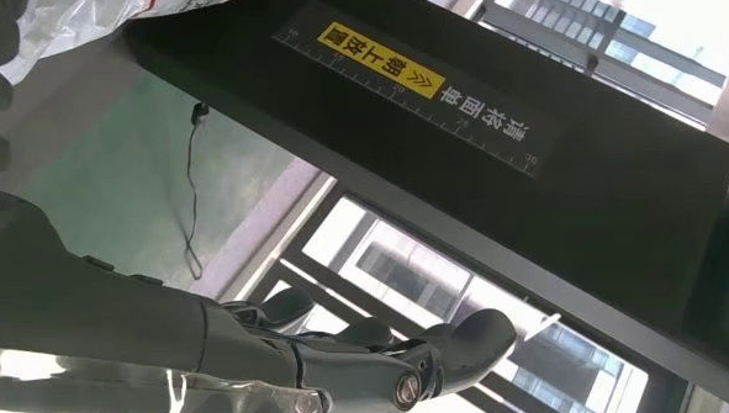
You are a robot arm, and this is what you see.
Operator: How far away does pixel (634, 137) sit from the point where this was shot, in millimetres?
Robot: 340 millimetres from the camera.
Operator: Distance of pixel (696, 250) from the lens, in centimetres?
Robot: Roughly 30.6 centimetres.
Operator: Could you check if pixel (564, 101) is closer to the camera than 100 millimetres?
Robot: No
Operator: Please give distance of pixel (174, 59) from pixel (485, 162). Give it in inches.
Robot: I get 8.7 inches.
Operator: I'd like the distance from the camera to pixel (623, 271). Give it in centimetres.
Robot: Pixel (623, 271) sits about 30.0 centimetres away.
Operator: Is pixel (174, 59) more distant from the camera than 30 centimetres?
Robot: Yes
